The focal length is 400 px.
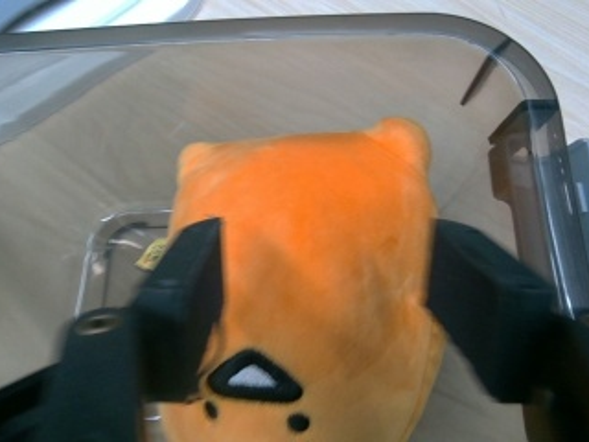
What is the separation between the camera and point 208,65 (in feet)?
0.95

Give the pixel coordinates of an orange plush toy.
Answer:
(317,210)

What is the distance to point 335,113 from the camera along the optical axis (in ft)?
0.88

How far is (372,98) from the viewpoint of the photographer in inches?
10.66

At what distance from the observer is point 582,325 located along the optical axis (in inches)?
2.58

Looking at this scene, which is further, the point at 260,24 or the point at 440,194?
the point at 440,194

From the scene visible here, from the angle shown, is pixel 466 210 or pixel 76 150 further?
pixel 76 150

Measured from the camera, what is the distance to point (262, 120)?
10.74 inches

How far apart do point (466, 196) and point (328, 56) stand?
0.14 metres

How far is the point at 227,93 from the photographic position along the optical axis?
0.926ft

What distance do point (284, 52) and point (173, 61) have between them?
0.271 ft

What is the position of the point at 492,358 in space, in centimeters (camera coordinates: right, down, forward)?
(3.6, 2.5, 7.3)

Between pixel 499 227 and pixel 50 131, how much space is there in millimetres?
310

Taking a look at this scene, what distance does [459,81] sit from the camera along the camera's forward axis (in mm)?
269

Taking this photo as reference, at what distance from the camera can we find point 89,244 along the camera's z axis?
0.845 feet

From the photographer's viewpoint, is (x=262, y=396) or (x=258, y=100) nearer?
(x=262, y=396)

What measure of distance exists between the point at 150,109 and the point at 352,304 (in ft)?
0.78

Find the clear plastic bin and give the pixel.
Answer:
(269,28)

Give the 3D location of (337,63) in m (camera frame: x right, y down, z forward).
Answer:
(0.030, -0.111, 0.282)
